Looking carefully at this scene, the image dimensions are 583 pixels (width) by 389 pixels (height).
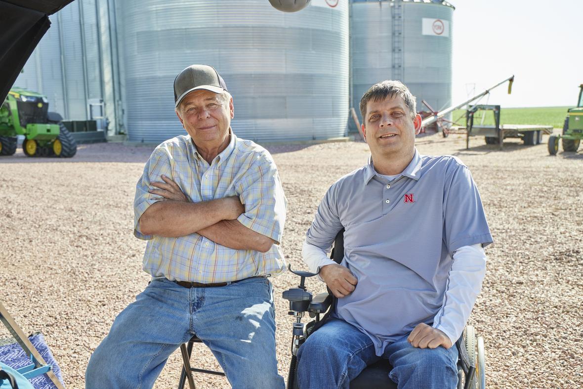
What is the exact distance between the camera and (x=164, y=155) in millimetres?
2998

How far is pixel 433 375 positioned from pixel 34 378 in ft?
7.36

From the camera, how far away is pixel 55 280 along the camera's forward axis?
211 inches

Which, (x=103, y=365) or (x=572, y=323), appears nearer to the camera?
(x=103, y=365)

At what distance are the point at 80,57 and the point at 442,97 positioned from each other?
670 inches

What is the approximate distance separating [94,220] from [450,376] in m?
6.56

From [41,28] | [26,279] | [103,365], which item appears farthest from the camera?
[26,279]

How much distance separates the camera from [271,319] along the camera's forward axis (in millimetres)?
2725

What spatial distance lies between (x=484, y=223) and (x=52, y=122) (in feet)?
54.1

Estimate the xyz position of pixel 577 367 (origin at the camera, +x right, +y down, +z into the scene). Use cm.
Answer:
(169, 103, 352)

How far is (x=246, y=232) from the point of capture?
278 cm

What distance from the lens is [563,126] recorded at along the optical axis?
57.2ft

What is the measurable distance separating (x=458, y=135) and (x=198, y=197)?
25.0m

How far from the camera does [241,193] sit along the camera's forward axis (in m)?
2.88

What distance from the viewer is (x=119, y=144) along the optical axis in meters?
22.8

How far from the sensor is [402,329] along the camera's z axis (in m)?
2.53

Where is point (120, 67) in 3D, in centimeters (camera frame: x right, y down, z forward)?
(-719, -534, 2506)

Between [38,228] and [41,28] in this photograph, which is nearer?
[41,28]

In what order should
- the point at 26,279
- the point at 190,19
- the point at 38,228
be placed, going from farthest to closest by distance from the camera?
the point at 190,19
the point at 38,228
the point at 26,279

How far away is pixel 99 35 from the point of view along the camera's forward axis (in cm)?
2458

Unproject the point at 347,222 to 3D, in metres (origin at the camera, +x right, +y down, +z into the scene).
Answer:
(0.27, 0.14, 2.87)

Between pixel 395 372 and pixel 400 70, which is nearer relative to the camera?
pixel 395 372

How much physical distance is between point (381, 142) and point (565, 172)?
1144cm
